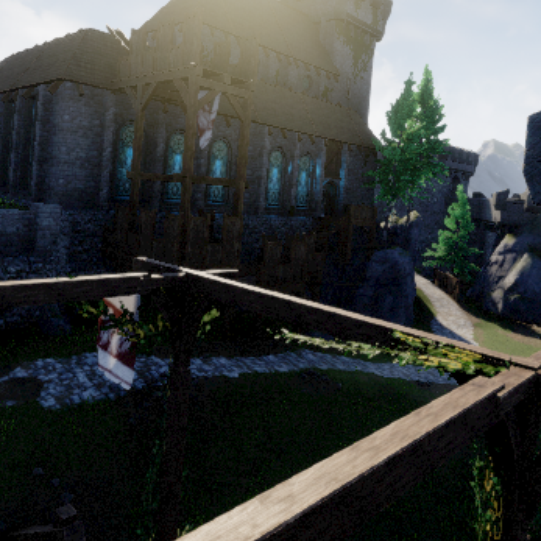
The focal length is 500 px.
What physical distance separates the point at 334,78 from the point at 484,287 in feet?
86.3

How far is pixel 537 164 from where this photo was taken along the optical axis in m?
9.75

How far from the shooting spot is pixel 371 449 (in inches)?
138

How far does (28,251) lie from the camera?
21602 millimetres

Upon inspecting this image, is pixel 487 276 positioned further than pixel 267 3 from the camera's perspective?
Yes

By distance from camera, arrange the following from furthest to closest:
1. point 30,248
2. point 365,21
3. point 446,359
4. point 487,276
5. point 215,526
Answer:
1. point 487,276
2. point 365,21
3. point 30,248
4. point 446,359
5. point 215,526

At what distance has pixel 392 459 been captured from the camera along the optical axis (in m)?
3.45

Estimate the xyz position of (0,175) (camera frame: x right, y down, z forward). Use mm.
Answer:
(-15079, -5399, 27348)

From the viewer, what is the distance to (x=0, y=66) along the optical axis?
102ft

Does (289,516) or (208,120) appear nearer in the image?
(289,516)

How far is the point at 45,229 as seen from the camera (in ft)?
71.1

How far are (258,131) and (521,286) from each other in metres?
29.3

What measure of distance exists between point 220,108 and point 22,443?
20406 mm

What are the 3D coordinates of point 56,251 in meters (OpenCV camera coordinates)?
(-9.41, -0.93, 22.04)

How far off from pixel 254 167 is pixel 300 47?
12.8 metres

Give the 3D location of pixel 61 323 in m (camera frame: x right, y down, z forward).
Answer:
(-8.47, 2.02, 20.72)

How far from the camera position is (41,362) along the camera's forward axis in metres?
17.8

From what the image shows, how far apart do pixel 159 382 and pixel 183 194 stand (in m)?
7.08

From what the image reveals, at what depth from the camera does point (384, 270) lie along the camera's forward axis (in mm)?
36804

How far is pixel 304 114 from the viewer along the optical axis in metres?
34.7

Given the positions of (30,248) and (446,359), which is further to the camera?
(30,248)

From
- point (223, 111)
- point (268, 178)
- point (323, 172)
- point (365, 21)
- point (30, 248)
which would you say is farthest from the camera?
point (365, 21)

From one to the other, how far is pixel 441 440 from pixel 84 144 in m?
23.0
